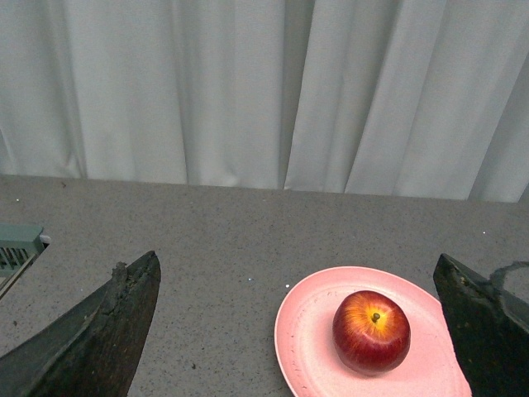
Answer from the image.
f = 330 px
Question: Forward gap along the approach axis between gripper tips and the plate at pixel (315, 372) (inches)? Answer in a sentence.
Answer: Along the tool axis, the plate at pixel (315, 372) sits beyond the tool tip by 5.5 inches.

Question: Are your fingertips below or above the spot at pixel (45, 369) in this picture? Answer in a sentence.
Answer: The fingertips appear above the spot at pixel (45, 369) in the picture.

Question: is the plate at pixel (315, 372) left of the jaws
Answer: Nope

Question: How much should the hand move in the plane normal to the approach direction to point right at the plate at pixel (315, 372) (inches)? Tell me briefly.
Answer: Shift 1.8 inches to the right and 10.7 inches down.

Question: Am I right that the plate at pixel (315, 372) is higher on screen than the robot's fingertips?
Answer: Nope.

